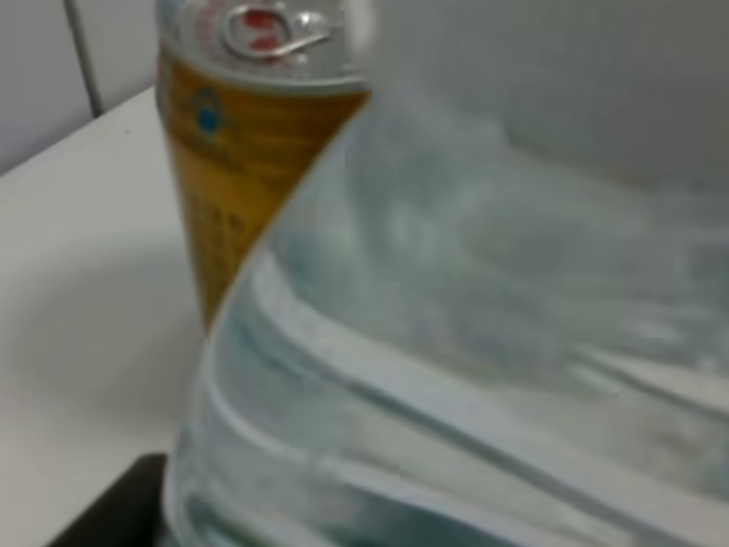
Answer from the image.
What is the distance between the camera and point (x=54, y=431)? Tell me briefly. From where the picture was taken, point (x=54, y=431) is about 23.0 centimetres away.
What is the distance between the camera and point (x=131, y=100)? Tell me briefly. From where the picture was taken, point (x=131, y=100) is about 34.5 centimetres away.
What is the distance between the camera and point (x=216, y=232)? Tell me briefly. From where the picture was taken, point (x=216, y=232) is about 19.5 centimetres away.
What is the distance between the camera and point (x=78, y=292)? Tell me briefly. From where the picture was taken, point (x=78, y=292) is about 26.7 centimetres away.
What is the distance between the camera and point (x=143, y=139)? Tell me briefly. From where the picture was taken, point (x=143, y=139) is about 32.6 centimetres away.
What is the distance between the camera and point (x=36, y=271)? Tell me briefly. From where the picture was taken, point (x=36, y=271) is about 27.4 centimetres away.
